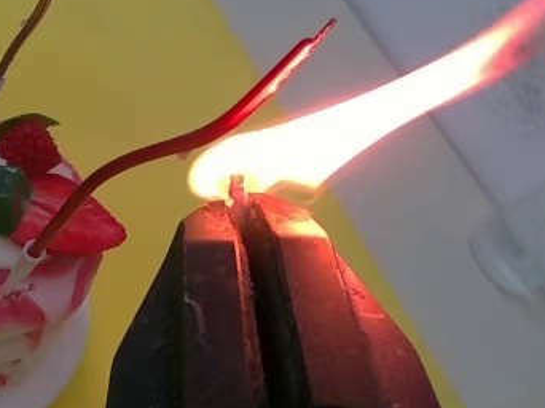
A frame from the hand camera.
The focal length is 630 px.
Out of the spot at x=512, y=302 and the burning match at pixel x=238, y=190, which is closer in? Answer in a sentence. Between the spot at x=512, y=302 and the burning match at pixel x=238, y=190, the lens is nearest to the burning match at pixel x=238, y=190.
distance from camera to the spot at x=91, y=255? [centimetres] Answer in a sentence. The estimated depth of the spot at x=91, y=255 from the camera is 18.3 centimetres.
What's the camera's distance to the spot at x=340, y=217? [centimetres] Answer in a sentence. From the viewpoint of this photo, the spot at x=340, y=217 is 44.6 centimetres away.
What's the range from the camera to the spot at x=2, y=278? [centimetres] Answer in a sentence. The spot at x=2, y=278 is at a depth of 16.9 centimetres.
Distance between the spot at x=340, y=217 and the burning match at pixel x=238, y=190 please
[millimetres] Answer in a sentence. The burning match at pixel x=238, y=190 lies at a distance from the spot at x=340, y=217 of about 351 millimetres.
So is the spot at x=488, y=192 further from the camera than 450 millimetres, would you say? yes
